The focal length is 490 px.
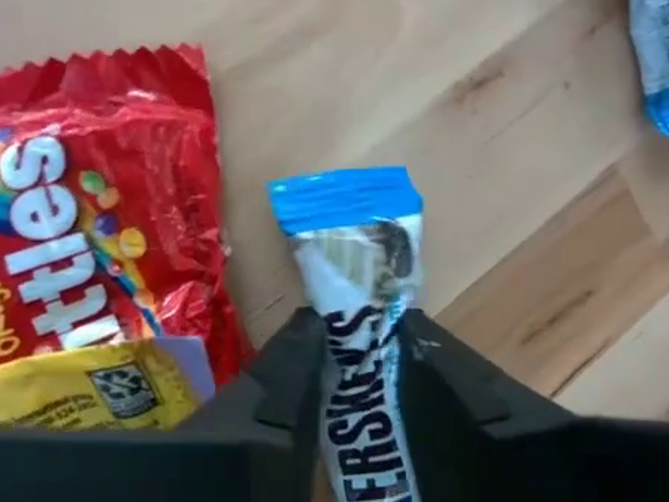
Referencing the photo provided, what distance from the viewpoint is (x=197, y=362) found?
0.083 metres

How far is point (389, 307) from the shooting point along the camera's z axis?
0.100m

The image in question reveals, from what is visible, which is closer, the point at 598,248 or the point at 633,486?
the point at 633,486

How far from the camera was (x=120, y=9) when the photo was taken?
94mm

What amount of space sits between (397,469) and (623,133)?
10.5cm

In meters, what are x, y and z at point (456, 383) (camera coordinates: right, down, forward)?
(0.018, 0.019, 0.071)

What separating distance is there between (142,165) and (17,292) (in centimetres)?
3.2

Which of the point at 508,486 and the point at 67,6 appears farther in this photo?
the point at 67,6

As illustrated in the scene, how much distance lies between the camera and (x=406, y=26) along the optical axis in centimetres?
11.1

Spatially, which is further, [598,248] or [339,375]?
[598,248]

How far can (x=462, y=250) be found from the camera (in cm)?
12.3

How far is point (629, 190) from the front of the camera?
136 millimetres

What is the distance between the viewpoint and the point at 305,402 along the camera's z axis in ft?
0.226

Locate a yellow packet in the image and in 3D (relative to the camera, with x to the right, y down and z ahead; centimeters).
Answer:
[29,404], at (-5.2, 2.6, 8.0)

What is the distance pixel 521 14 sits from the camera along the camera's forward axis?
0.119 metres

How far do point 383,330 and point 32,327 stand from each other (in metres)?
0.064

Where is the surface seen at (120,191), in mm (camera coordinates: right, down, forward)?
(-40, -11, 89)

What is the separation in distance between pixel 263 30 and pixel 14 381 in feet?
0.273
